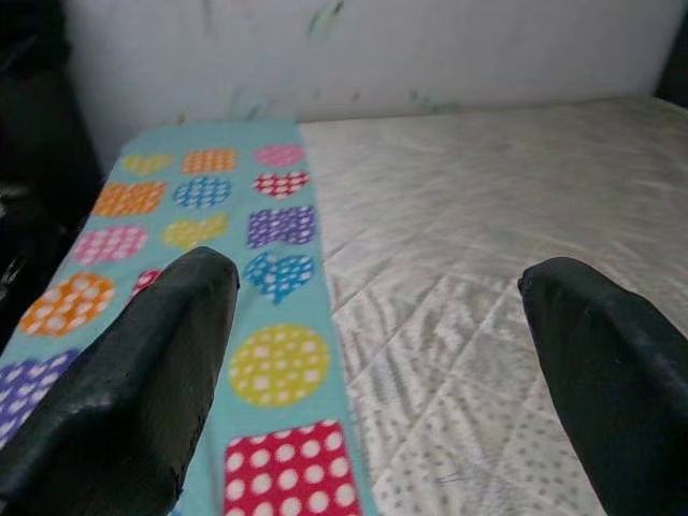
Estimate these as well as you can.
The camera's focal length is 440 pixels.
Looking through the camera, point 466,385 is about 561 mm away.
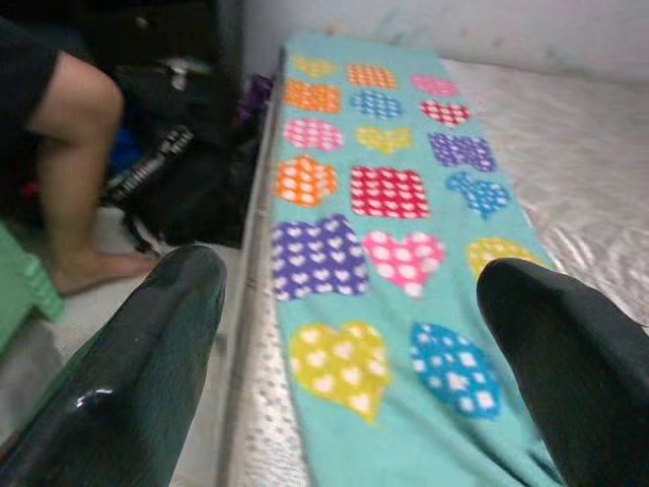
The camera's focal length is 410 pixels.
Looking through the camera, point 529,344 is about 84 mm away.
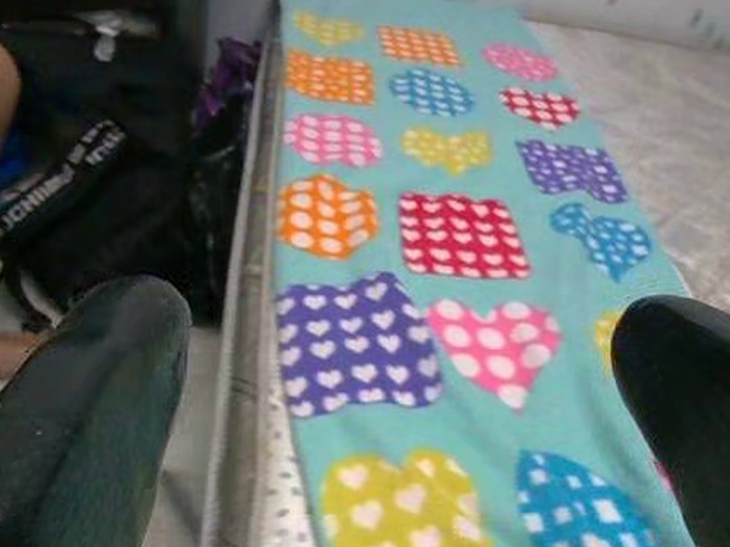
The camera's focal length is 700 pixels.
Looking through the camera, point 69,236 is about 1075 mm away.
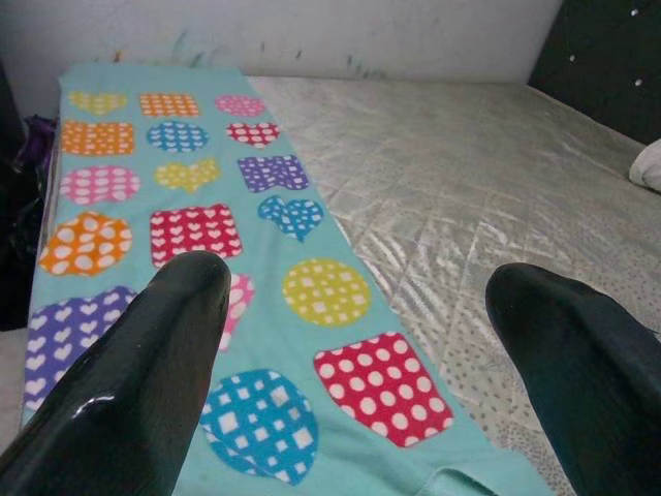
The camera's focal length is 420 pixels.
Looking through the camera, point 279,371 is about 503 mm away.
